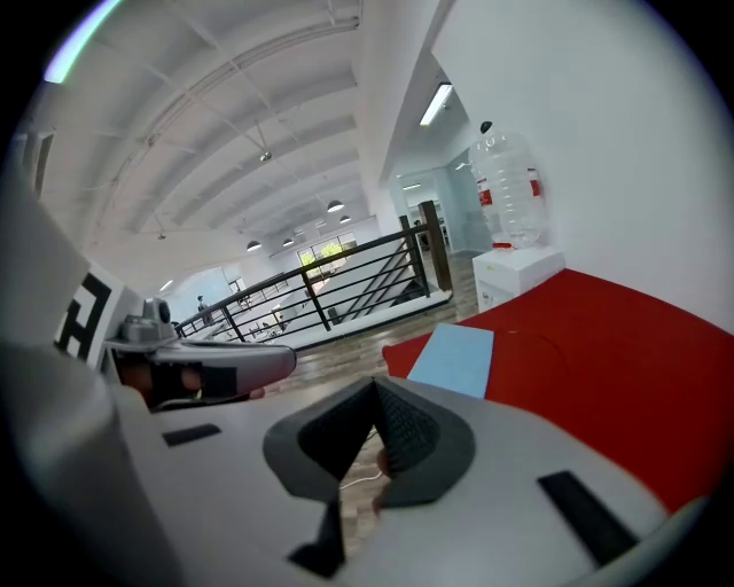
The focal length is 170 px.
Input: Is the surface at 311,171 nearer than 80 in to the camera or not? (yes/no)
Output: No.
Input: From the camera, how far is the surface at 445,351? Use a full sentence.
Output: Relative to the camera, the surface at 445,351 sits at a depth of 37.2 cm.
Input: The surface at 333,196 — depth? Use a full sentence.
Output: The z-distance from the camera to the surface at 333,196 is 522.0 cm.
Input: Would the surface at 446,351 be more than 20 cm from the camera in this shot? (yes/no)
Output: Yes.
